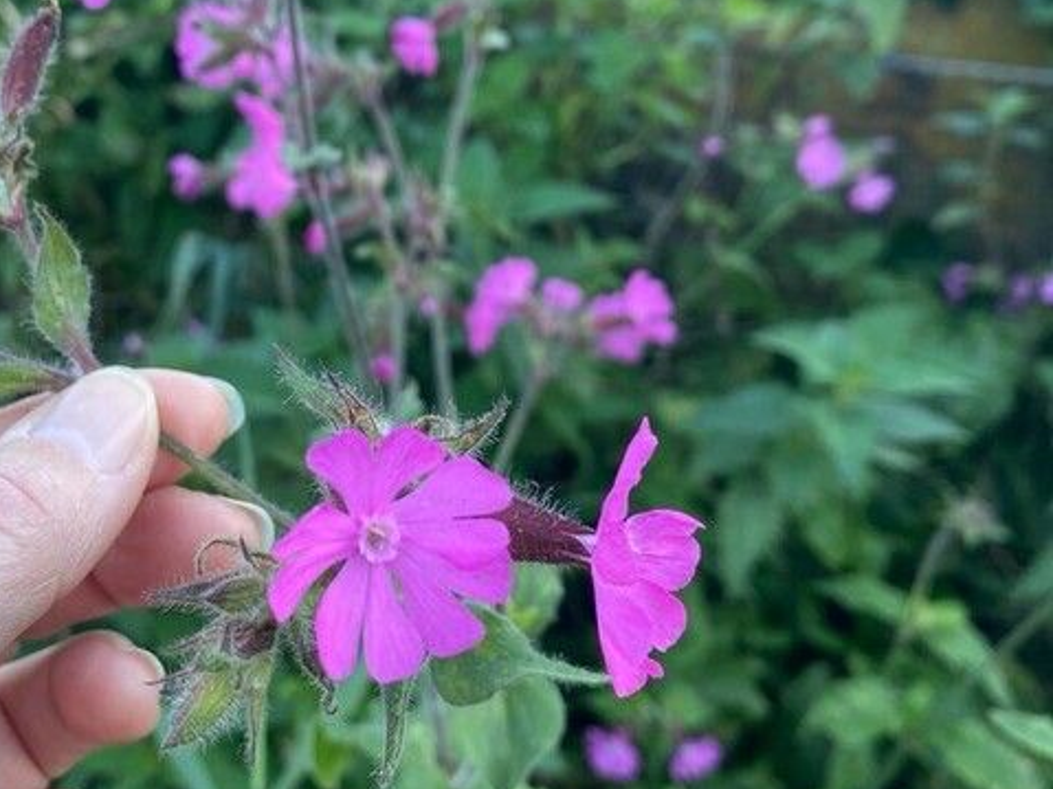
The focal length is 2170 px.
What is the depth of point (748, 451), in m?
0.404
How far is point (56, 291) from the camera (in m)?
0.248
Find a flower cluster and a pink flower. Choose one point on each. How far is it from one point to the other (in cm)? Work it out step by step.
Flower cluster: pixel (467, 552), depth ~ 21.7 cm
Pink flower: pixel (640, 574), depth ~ 22.1 cm
Gap across the image ~ 1.8 cm
Depth gap = 22.1 - 21.7 = 0.4 cm
Distance = sqrt(gap across the image**2 + depth gap**2) = sqrt(1.8**2 + 0.4**2) = 1.8 cm
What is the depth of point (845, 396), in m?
0.394
